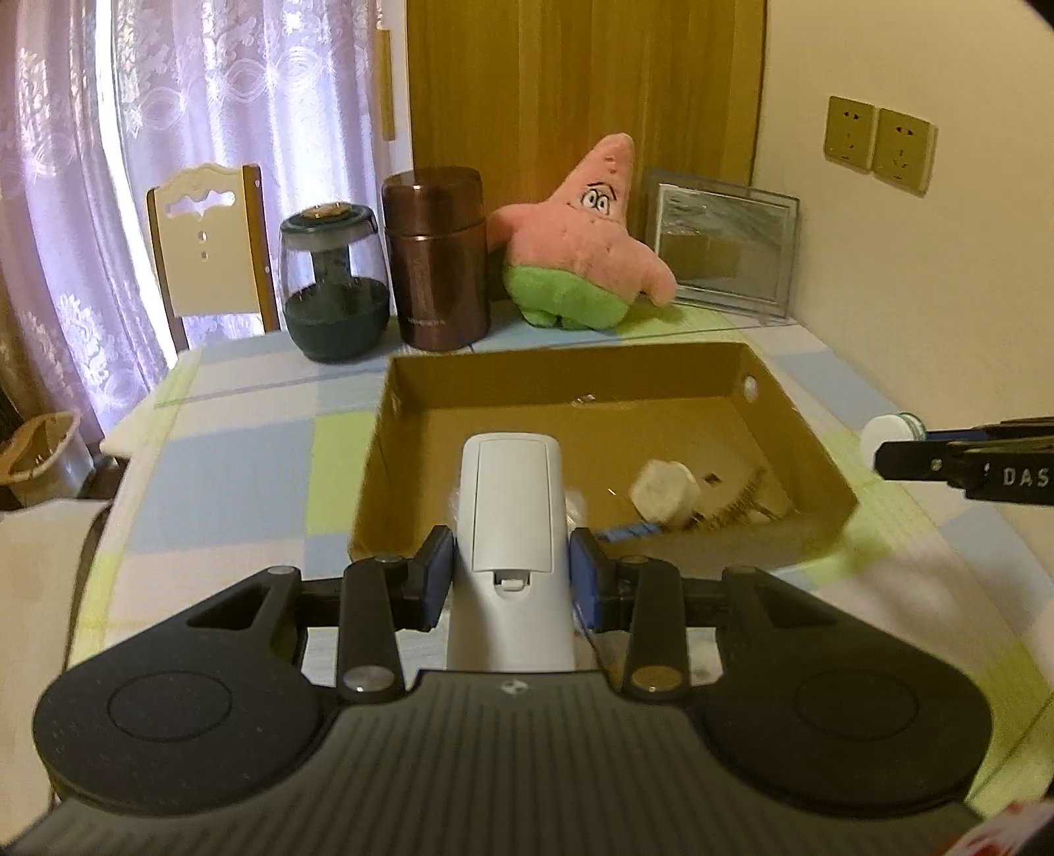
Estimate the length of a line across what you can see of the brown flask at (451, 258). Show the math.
Actual size ≈ 10.4 cm
Endpoints: (390, 264), (486, 255)
Apparent size = sqrt((486 - 390)^2 + (264 - 255)^2) = 96 px
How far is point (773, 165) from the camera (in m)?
0.577
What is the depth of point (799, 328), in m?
0.596
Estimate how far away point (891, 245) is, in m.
0.422
